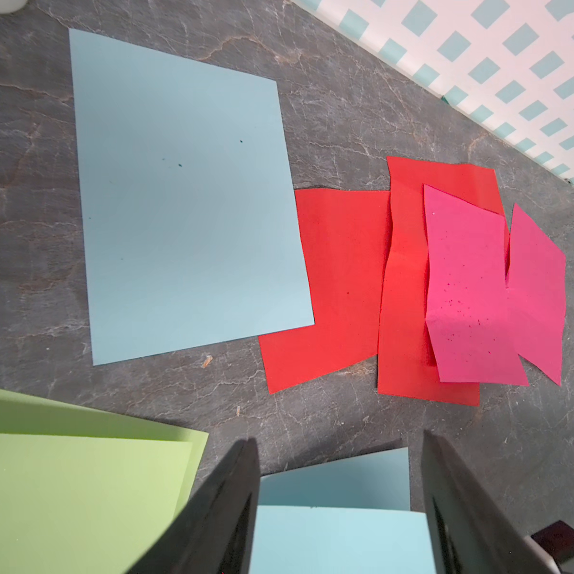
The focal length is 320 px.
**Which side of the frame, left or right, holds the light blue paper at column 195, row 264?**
left

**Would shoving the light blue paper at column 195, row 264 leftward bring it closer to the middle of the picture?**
no

